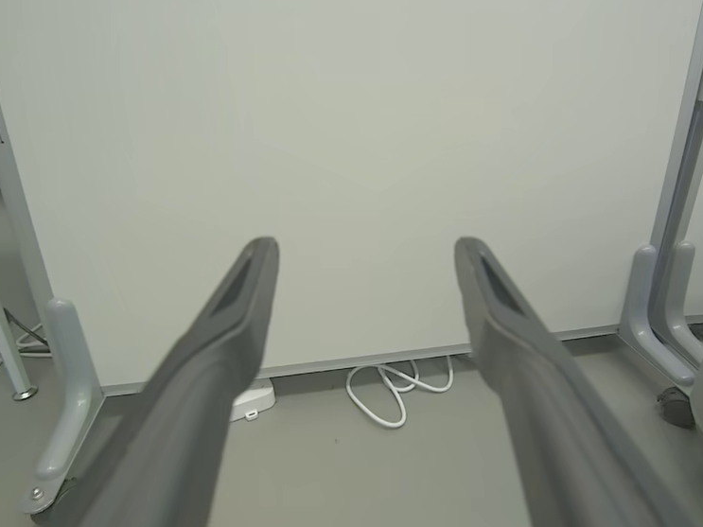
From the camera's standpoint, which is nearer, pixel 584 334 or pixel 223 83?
pixel 223 83

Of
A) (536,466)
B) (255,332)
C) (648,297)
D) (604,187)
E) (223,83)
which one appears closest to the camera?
(536,466)

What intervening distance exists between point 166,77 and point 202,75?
0.045 m

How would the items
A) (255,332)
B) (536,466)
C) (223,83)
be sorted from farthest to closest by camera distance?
(223,83) → (255,332) → (536,466)

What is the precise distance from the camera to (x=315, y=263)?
2.373ft

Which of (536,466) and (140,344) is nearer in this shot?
(536,466)

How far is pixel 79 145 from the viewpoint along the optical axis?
0.607 meters

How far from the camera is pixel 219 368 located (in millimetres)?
80

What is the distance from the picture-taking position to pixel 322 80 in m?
0.598

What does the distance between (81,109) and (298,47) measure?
287 mm

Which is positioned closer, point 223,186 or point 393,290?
point 223,186

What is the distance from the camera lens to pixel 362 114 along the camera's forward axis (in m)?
0.625

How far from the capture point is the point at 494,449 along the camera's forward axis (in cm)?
73.2

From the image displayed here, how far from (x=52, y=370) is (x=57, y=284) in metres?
0.357

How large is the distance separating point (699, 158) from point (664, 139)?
8.2 centimetres

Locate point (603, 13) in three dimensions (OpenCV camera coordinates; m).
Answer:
(0.353, -0.350, 0.591)

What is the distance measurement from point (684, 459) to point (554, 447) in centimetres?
83.3

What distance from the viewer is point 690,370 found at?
0.756m

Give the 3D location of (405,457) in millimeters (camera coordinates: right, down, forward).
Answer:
(84, 295, 730)

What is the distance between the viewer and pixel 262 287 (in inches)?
3.80

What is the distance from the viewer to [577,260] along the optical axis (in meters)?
0.777

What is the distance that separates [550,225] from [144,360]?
27.20 inches

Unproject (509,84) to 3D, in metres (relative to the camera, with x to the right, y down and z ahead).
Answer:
(0.226, -0.255, 0.624)
